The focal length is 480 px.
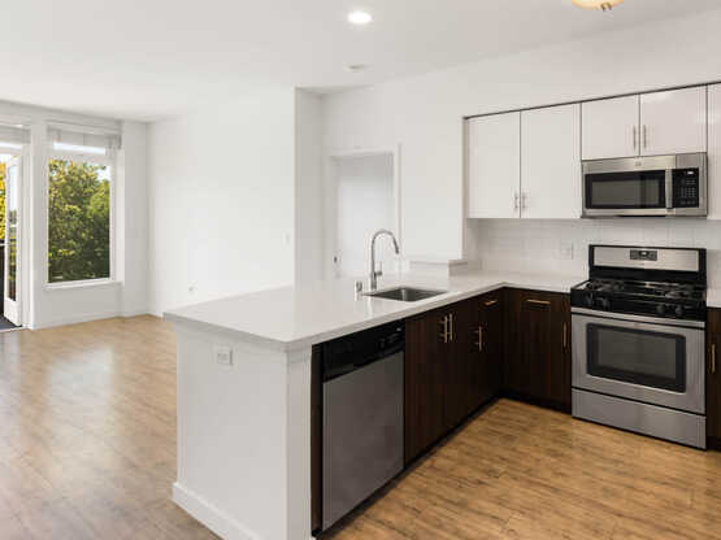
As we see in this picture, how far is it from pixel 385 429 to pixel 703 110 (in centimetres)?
272

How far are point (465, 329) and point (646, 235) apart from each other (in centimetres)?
156

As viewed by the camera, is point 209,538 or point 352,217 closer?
point 209,538

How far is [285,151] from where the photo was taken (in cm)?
489

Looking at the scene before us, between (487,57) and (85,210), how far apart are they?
5.43m

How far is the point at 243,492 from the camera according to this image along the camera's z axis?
196 cm

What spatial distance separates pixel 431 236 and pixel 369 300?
5.75ft

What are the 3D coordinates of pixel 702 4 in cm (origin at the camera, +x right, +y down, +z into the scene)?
(204, -159, 281)

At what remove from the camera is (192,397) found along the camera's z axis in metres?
2.16

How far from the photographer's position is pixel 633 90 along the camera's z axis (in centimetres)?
313

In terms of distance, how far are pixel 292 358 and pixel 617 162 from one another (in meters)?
2.63

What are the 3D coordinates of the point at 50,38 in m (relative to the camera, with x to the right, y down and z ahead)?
(-2.27, -1.70, 3.66)

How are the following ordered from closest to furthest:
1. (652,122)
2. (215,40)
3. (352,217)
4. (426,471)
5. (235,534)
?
(235,534) < (426,471) < (652,122) < (215,40) < (352,217)

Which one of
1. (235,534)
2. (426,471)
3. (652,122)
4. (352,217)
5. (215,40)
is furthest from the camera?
(352,217)

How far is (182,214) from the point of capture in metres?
6.26

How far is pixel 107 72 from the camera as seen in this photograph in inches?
176

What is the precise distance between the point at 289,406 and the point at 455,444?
143cm

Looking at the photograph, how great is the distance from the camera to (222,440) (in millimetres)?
2037

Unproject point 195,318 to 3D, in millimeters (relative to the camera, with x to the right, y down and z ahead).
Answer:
(-697, 206, 2086)

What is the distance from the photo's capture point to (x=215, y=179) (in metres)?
5.77

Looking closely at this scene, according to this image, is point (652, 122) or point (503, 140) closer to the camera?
point (652, 122)

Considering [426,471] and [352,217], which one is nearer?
[426,471]

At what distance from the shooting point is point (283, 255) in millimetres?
4985
